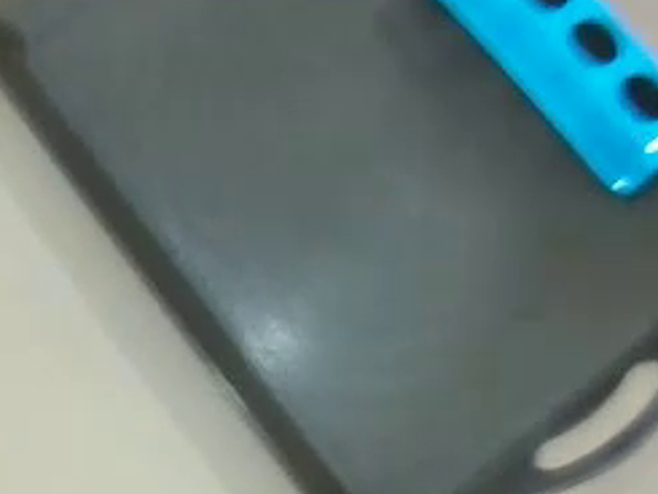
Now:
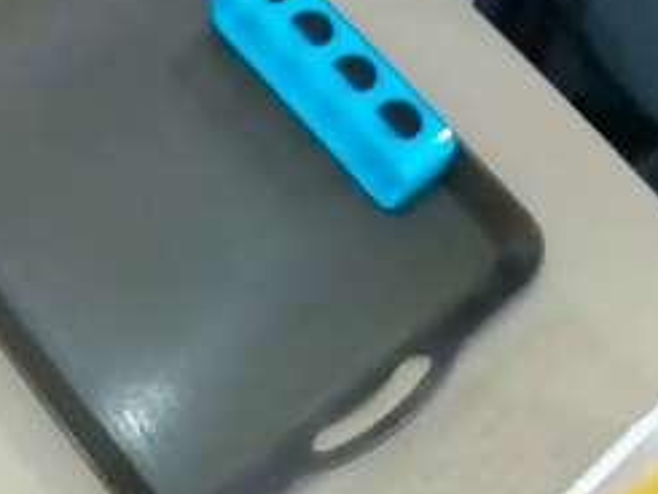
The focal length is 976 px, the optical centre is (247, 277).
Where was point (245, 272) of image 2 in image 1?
[465, 263]
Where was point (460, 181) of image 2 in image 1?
out of view
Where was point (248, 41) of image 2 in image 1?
out of view
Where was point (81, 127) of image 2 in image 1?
[276, 93]
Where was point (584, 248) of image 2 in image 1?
out of view
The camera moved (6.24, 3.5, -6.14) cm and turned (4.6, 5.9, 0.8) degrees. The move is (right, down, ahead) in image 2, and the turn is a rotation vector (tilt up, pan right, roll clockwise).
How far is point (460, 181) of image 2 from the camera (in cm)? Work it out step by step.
Match in image 1: out of view, so can't triangulate
Depth ≈ 57.3 cm
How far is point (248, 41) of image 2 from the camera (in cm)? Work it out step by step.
Match in image 1: out of view, so can't triangulate
Depth ≈ 58.6 cm
